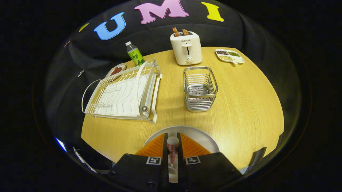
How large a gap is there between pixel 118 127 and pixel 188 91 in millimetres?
313

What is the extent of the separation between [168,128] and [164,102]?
0.12 metres

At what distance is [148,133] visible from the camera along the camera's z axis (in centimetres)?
24.6

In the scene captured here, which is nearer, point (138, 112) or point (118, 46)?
point (138, 112)

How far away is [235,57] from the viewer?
0.34 m

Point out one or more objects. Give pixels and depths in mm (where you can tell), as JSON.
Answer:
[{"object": "wooden table", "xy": [240, 112], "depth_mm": 214}, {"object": "white plate", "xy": [205, 138]}, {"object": "green drink bottle", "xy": [135, 54], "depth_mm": 371}, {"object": "wire metal basket", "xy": [200, 89]}, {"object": "white dish rack", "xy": [123, 93], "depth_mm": 370}, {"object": "spoon", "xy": [172, 149]}]

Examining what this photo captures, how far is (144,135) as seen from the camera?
0.805 ft

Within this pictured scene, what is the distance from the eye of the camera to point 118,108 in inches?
12.79

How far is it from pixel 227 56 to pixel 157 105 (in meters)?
0.46

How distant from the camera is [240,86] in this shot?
0.26 metres

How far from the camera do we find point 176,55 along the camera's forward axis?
13.56 inches

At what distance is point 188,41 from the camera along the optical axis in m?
0.26

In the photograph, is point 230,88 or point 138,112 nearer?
point 138,112

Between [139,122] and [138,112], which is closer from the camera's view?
[138,112]

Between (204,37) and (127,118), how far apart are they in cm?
79.9

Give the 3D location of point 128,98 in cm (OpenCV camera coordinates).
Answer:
(-19.1, -0.4, 34.1)

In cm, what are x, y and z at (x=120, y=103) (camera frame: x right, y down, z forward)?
(-24.1, 1.9, 34.1)

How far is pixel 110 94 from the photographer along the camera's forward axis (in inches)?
15.86
